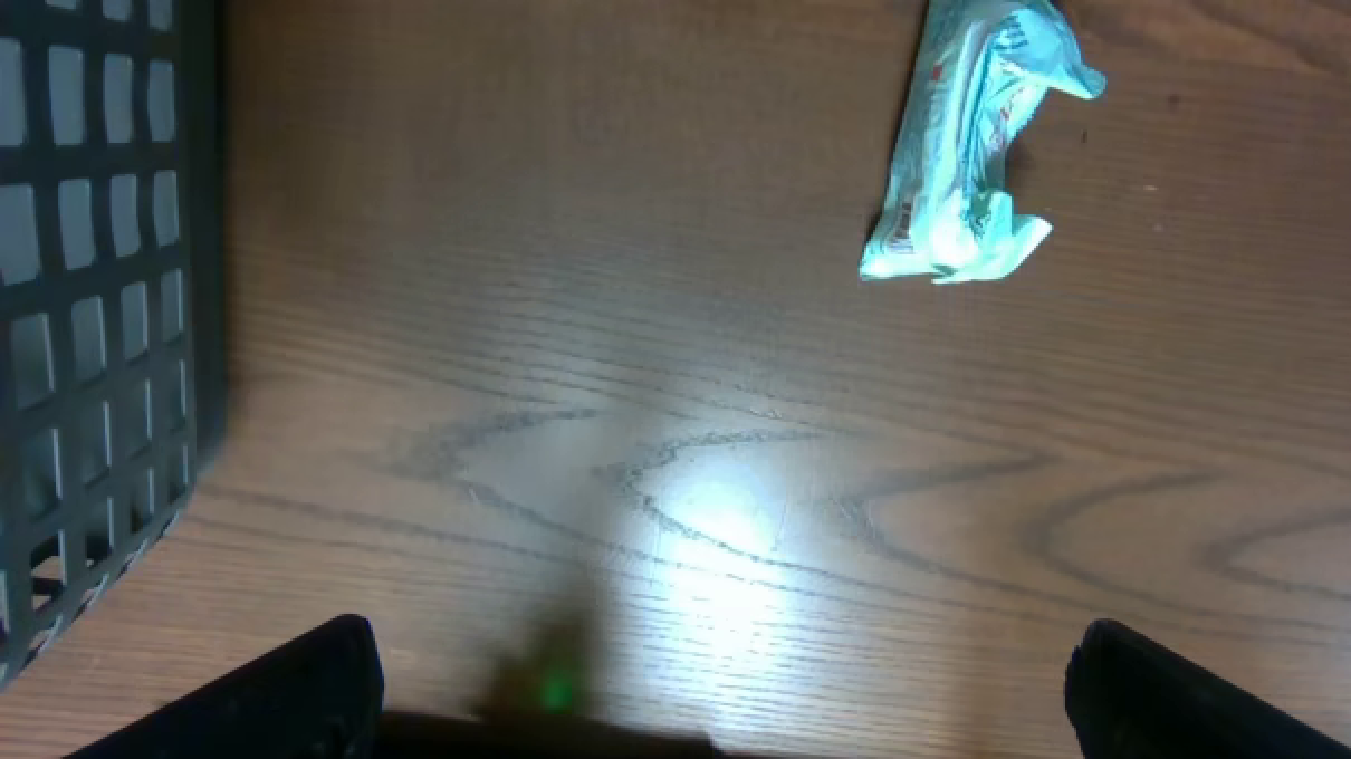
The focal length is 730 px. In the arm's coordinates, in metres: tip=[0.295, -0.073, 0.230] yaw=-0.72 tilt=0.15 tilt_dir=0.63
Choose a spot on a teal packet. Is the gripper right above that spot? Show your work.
Teal packet: pixel (999, 54)
Spot straight below the gripper: (701, 314)
Offset right in the image ≈ 0.101 m
Offset up in the image ≈ 0.102 m
Image right, in the arm's axes = (cos(yaw), sin(yaw)) = (cos(-0.72), sin(-0.72)) = (0.752, -0.659)
Image up, in the arm's axes = (-sin(yaw), cos(yaw)) = (0.659, 0.752)
Move = offset right × image right + offset up × image up = 0.101 × (0.752, -0.659) + 0.102 × (0.659, 0.752) = (0.143, 0.010) m
New position = tip + move = (0.295, -0.073) + (0.143, 0.010) = (0.438, -0.063) m
Distance to move = √(0.143² + 0.010²) = 0.143 m
Lined up (within 0.02 m)? 0.143 ≥ 0.02, so no
